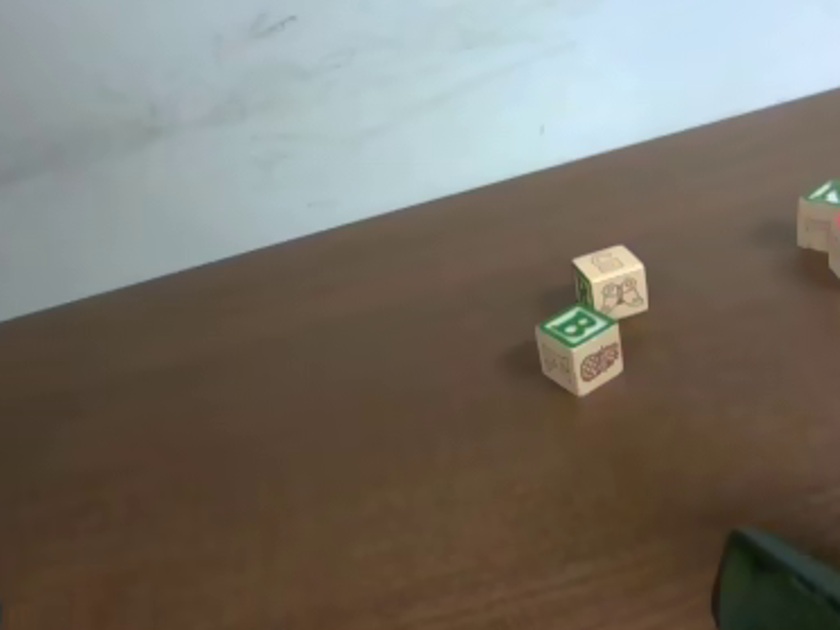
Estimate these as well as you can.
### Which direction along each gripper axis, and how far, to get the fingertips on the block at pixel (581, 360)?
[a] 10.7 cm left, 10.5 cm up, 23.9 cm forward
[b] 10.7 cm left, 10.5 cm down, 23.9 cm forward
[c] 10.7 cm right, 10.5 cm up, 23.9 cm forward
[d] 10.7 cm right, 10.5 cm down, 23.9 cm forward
d

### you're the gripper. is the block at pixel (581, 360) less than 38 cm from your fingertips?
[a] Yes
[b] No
a

